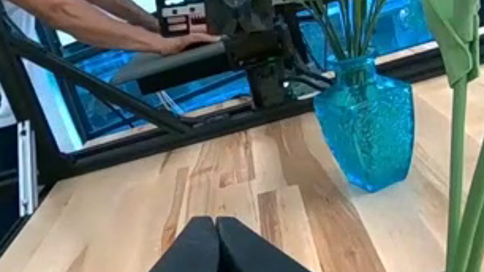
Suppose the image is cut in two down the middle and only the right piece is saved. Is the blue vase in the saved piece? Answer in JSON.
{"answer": "yes"}
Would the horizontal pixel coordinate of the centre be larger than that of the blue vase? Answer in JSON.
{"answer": "no"}
